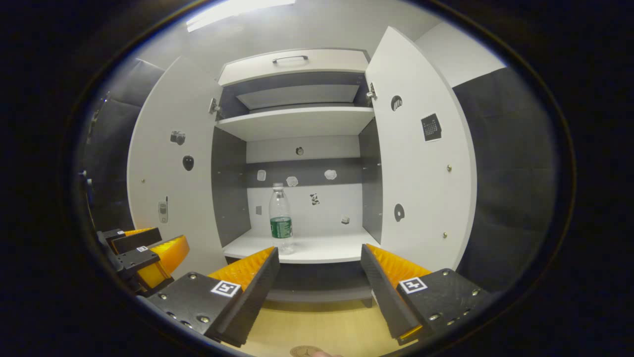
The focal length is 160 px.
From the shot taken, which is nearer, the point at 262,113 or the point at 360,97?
the point at 262,113

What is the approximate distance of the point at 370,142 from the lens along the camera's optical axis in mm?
500

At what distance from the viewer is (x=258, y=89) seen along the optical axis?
42.9 cm

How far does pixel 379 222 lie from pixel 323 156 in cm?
36.4

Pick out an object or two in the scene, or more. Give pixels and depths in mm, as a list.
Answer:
- cabinet (327, 203): 631 mm

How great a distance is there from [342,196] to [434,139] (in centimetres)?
48.7

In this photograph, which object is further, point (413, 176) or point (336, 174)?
point (336, 174)

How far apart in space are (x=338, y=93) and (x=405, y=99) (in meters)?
0.402

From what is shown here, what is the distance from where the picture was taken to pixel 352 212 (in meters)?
0.636

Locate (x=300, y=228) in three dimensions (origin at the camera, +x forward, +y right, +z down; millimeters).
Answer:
(622, -69, 216)

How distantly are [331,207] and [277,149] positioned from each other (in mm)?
344

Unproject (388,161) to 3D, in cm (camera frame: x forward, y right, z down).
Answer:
(34.2, 16.8, -5.5)

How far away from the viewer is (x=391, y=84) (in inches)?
9.87

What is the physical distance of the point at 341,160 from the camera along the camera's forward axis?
2.096ft

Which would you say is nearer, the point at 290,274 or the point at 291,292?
the point at 291,292

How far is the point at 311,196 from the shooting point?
2.061 ft

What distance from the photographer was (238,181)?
1.786 ft

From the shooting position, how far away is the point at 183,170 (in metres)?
0.243
